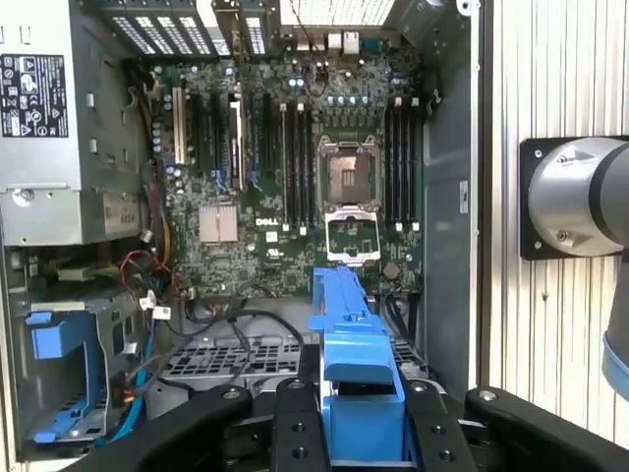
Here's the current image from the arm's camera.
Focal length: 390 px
<question>is the motherboard over 0.5 meters wide
A) No B) Yes</question>
<answer>A</answer>
<question>Please tell me the depth of the motherboard as seen from the camera.
A) 0.83 meters B) 0.46 meters</question>
<answer>B</answer>
<question>Let me check the distance from the blue bracket at <364, 423> to the motherboard at <289, 152>.
A) 0.12 meters B) 0.22 meters C) 0.39 meters</question>
<answer>C</answer>
